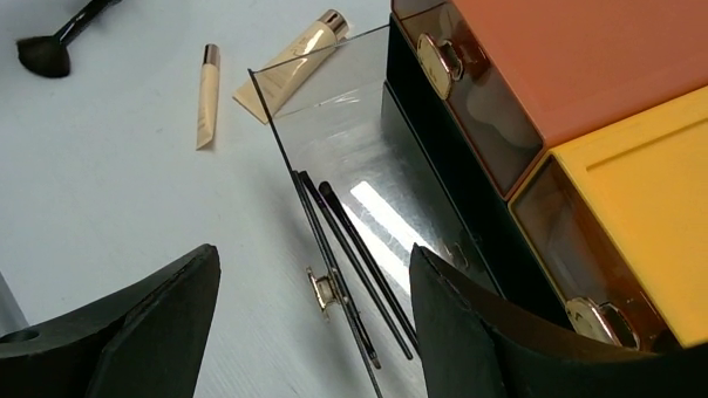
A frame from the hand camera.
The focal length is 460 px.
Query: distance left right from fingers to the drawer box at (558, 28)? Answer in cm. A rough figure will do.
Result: Roughly 12cm to the right for the drawer box at (558, 28).
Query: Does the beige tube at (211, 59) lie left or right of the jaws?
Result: The beige tube at (211, 59)? left.
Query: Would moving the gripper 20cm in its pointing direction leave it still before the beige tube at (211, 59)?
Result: Yes
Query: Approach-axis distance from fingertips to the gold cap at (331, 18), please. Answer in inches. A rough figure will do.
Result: Something like 16in.
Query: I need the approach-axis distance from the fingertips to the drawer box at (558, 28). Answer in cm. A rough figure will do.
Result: 14cm in the pointing direction.
